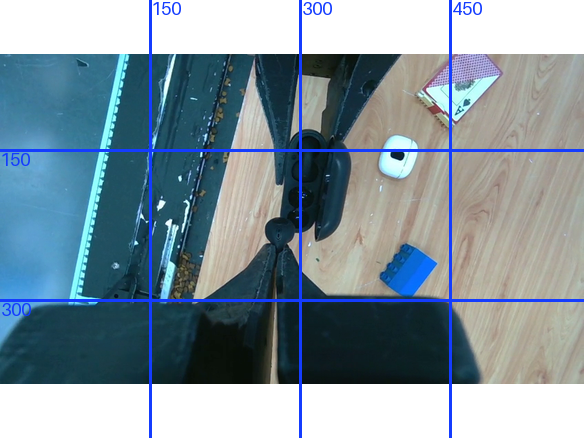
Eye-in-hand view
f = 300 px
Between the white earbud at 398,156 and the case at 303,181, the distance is 24.7 cm.
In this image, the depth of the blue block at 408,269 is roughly 39.3 cm.
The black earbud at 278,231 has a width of 1.5 cm.
